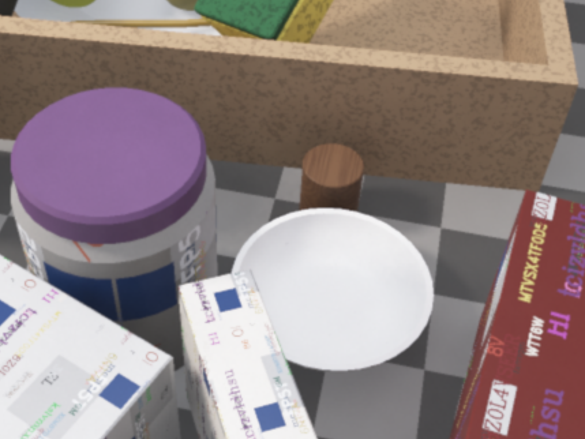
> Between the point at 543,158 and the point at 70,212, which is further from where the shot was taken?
Out of the point at 70,212 and the point at 543,158, the one further from the camera is the point at 543,158.
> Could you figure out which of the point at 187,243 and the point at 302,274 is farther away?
Measured from the camera, the farther of the point at 187,243 and the point at 302,274 is the point at 302,274.
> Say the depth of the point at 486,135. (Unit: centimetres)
The depth of the point at 486,135 is 46.7 cm.
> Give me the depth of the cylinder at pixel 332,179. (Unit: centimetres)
The cylinder at pixel 332,179 is at a depth of 44.7 cm.
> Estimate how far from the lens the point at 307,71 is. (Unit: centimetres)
In camera coordinates, the point at 307,71 has a depth of 44.6 cm.
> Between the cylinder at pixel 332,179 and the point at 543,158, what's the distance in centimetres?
The segment joining the cylinder at pixel 332,179 and the point at 543,158 has a length of 11.5 cm.
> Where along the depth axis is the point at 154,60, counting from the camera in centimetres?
In camera coordinates, the point at 154,60 has a depth of 45.0 cm.
